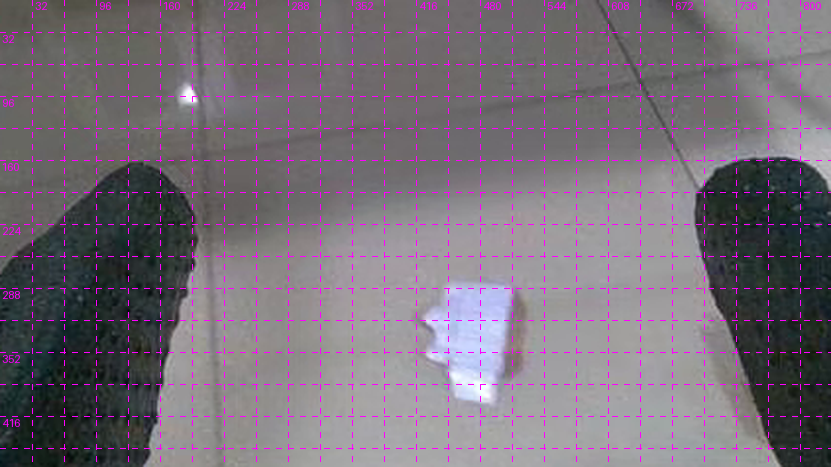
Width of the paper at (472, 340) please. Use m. Approximately 0.075 meters.
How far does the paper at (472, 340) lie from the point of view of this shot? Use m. It's about 0.761 meters away.
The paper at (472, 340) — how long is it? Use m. Probably 0.114 meters.
